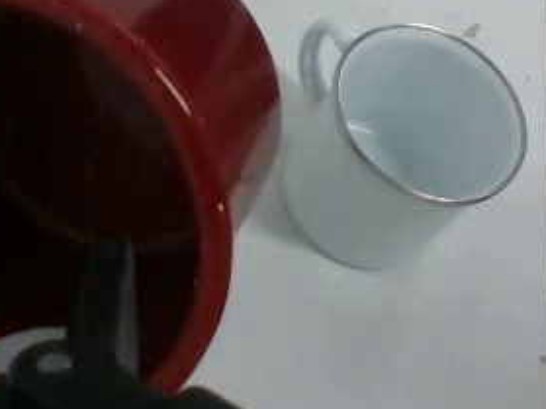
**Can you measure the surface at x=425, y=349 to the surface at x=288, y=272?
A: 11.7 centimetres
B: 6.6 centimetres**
B

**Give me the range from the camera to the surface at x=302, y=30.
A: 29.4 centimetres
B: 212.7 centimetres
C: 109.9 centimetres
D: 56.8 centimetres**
D

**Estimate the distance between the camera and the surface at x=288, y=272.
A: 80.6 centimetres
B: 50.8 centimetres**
B

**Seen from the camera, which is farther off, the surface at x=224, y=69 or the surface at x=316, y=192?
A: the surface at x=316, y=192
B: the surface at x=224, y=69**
A

